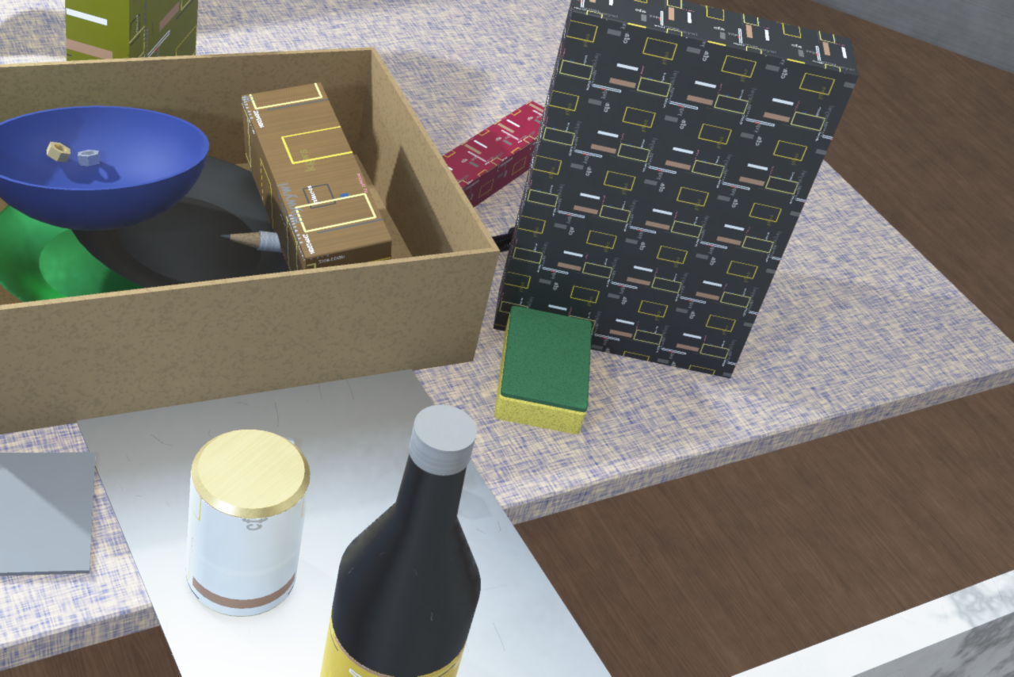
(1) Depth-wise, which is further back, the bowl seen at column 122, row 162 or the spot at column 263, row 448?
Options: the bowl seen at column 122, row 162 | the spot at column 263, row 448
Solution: the bowl seen at column 122, row 162
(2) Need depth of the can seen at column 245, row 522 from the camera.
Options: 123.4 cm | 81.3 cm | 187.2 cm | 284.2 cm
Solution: 81.3 cm
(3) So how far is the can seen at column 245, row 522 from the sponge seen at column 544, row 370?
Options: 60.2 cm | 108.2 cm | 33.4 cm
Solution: 33.4 cm
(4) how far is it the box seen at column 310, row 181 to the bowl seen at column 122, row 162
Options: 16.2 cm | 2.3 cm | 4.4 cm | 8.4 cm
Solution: 16.2 cm
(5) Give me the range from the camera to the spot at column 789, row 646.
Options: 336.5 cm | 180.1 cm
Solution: 180.1 cm
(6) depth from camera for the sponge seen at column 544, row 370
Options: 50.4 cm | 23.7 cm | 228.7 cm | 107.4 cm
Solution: 107.4 cm
